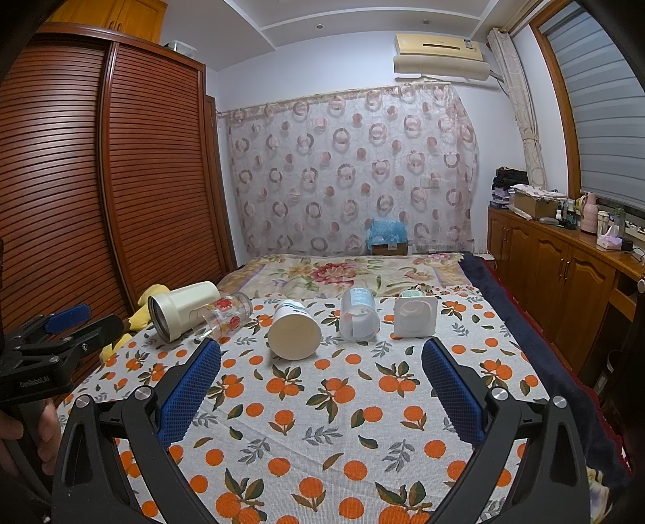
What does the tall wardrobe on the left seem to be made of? It seems to be made of reddish-brown wood.
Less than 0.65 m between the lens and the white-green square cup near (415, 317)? yes
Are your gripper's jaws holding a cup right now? No, the space between the jaws is empty.
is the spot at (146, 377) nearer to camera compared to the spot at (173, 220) yes
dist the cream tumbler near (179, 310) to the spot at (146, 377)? 0.133 m
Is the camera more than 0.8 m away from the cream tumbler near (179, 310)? no
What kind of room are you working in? It looks like a bedroom.
